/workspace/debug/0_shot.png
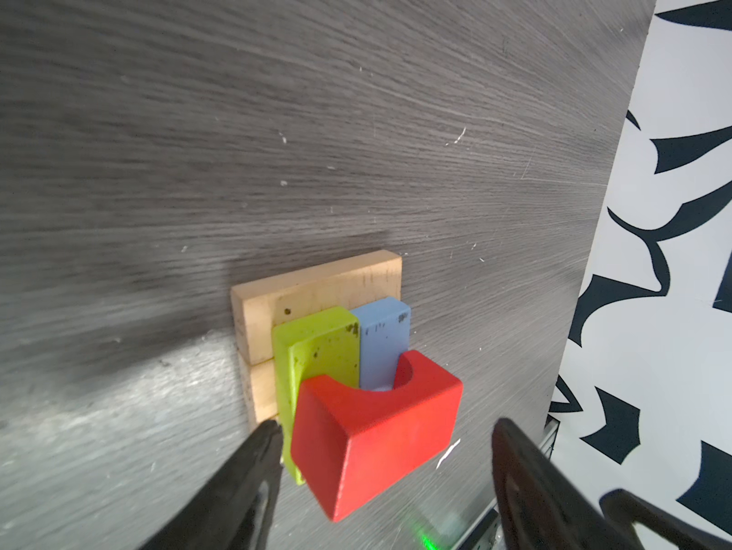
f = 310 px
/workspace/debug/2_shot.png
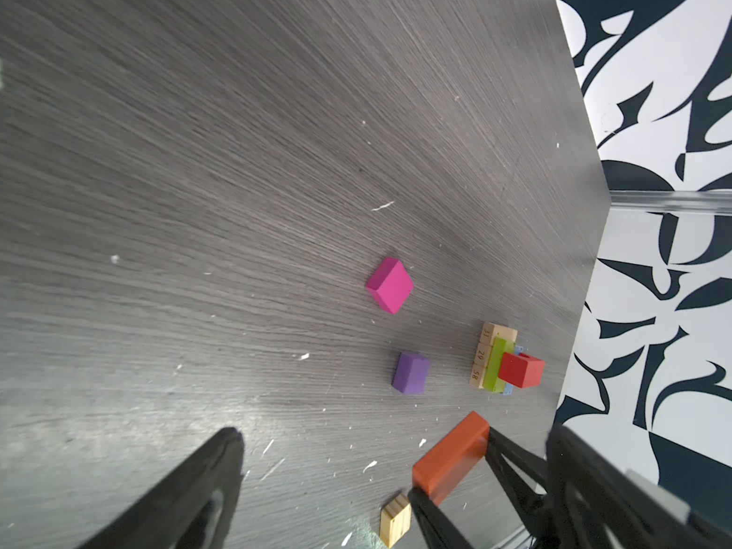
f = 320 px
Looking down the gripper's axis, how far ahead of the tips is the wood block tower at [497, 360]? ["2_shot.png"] About 0.225 meters, forward only.
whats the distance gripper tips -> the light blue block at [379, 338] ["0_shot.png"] It's 0.041 meters.
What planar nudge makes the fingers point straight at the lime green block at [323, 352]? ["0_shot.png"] About 0.021 meters to the left and 0.011 meters up.
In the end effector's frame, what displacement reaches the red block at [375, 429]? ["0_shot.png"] Travel 0.002 meters to the left, 0.004 meters up and 0.000 meters forward.
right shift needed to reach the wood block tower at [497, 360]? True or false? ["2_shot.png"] True
